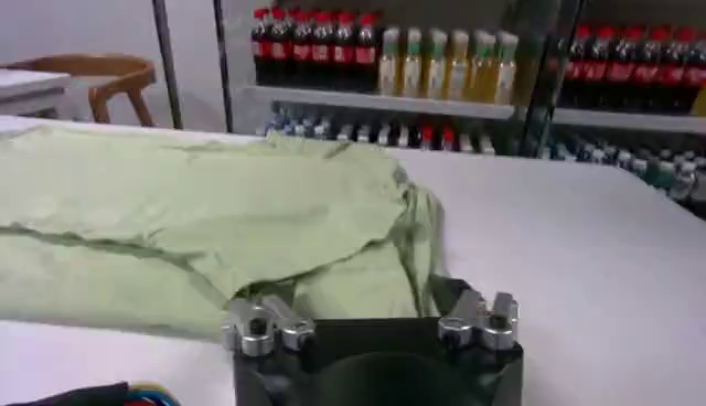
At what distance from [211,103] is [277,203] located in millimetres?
1787

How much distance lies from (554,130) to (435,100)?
505 millimetres

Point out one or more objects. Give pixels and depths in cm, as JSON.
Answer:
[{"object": "shirt", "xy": [222, 203], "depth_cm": 35.0}]

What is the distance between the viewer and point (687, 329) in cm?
23.4

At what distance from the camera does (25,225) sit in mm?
300

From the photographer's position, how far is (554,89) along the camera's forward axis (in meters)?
1.03

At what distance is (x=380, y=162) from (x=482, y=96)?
86.8 centimetres

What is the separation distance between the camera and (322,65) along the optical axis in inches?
47.38

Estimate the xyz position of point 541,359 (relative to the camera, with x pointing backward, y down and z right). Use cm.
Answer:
(-20.8, 8.5, 10.5)

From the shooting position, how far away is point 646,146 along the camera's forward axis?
1303mm

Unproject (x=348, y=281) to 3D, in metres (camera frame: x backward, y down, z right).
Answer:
(-0.257, 0.050, -0.007)

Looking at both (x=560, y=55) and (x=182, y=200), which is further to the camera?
(x=560, y=55)

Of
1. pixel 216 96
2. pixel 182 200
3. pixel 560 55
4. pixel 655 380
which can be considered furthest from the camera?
pixel 216 96

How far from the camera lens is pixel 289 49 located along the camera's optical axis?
1182mm

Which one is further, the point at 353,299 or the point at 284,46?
the point at 284,46

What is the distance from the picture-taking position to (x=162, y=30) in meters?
1.76

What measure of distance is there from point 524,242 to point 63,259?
36.7 cm

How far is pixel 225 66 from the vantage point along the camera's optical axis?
112.8cm
